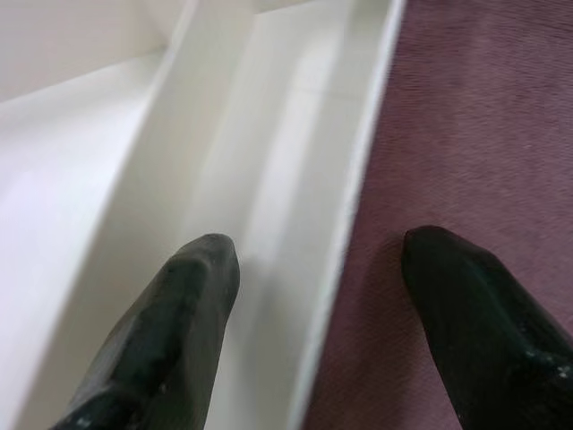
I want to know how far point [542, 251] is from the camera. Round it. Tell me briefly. I'd say 10 cm.
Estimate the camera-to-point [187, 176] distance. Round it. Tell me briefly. Somewhere near 13 cm.
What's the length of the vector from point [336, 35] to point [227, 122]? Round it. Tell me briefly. ~5 cm
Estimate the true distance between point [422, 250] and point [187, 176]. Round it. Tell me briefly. Approximately 8 cm.
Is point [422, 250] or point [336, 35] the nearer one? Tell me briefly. Point [422, 250] is nearer.
